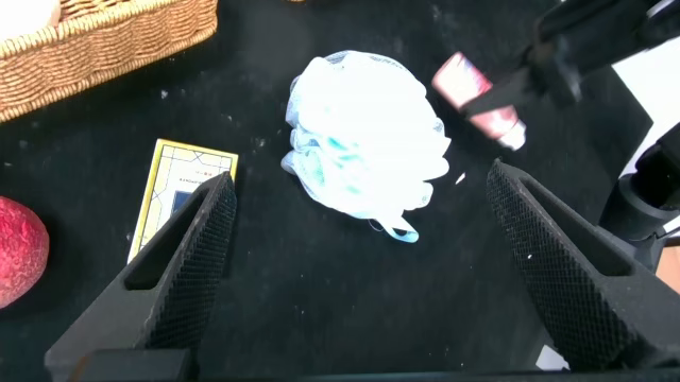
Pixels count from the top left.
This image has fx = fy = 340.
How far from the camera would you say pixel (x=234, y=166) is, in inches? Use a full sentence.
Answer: Relative to the camera, pixel (x=234, y=166) sits at a depth of 11.2in.
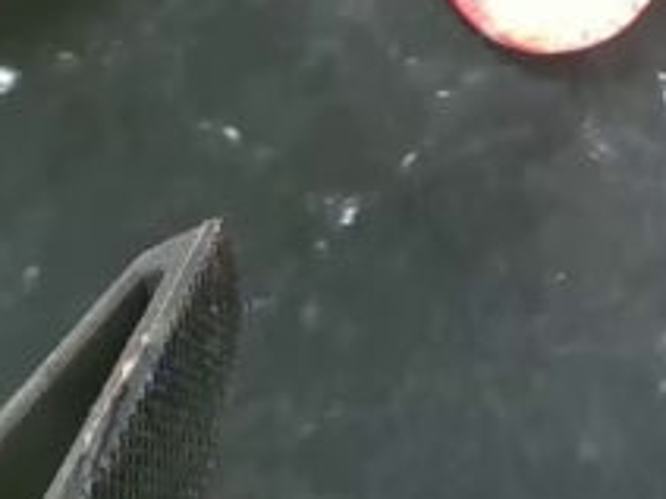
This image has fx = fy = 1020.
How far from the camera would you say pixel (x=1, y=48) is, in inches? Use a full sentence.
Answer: Relative to the camera, pixel (x=1, y=48) sits at a depth of 10.9in.
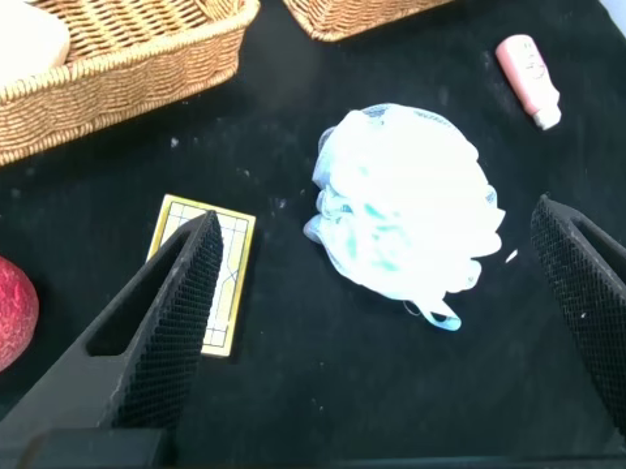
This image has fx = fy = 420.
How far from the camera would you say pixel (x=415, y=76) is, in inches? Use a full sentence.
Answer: Relative to the camera, pixel (x=415, y=76) sits at a depth of 17.1in.
